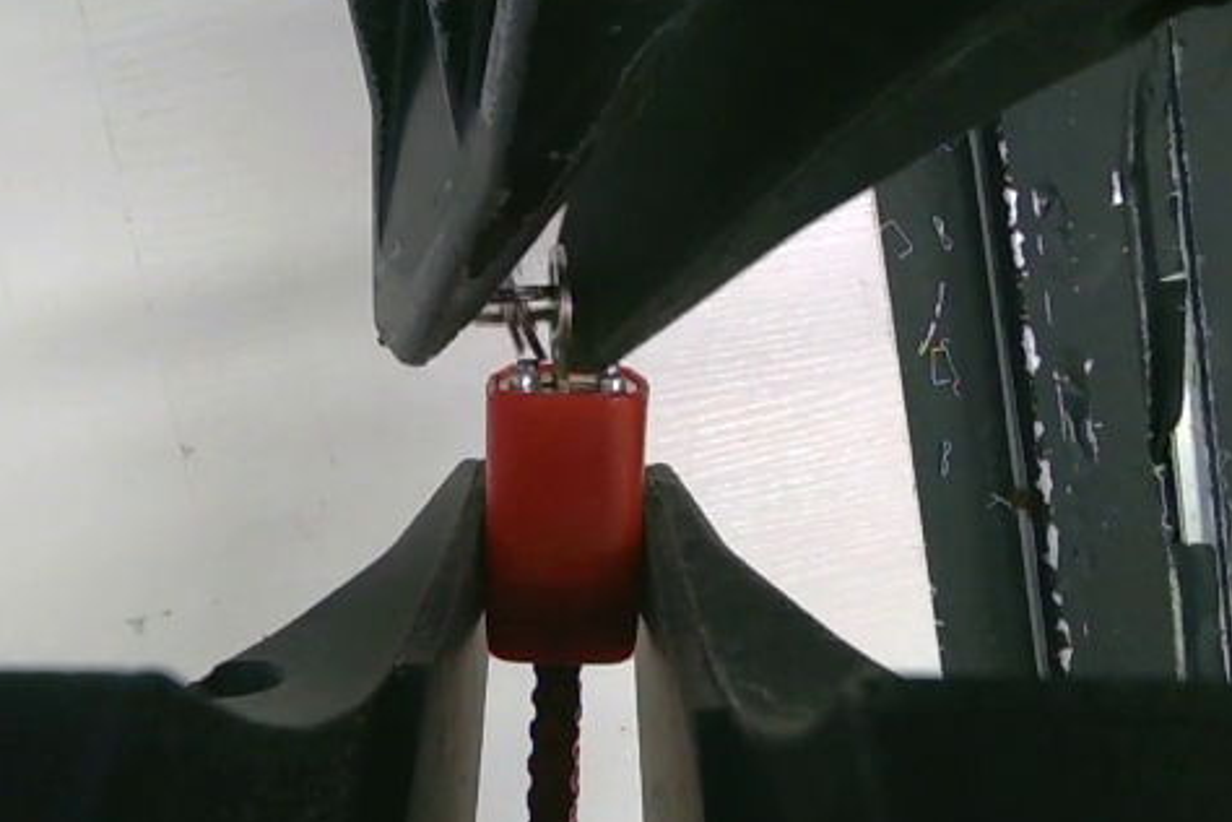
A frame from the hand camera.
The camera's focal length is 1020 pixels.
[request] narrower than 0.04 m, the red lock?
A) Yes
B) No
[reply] A)
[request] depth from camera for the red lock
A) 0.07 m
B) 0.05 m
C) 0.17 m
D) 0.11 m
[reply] D)
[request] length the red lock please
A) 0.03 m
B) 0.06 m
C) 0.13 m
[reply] A)
